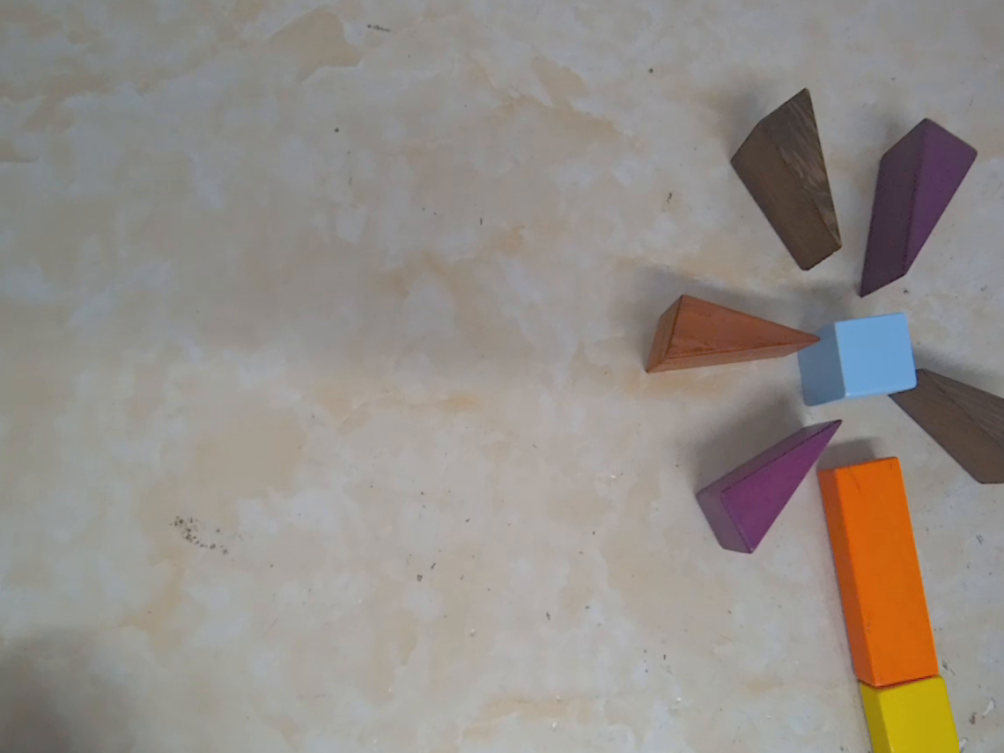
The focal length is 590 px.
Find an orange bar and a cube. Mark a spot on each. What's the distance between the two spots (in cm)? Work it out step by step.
Orange bar: pixel (876, 570), depth ≈ 25.0 cm
Cube: pixel (859, 357), depth ≈ 23.8 cm
Difference across the image ≈ 8.4 cm
Depth difference = 25.0 − 23.8 = 1.2 cm
Straight-line distance = √(difference across the image² + depth difference²) = √(8.4² + 1.2²) = 8.5 cm
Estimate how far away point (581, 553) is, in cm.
26.1
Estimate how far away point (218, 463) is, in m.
0.260
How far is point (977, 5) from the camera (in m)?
0.273
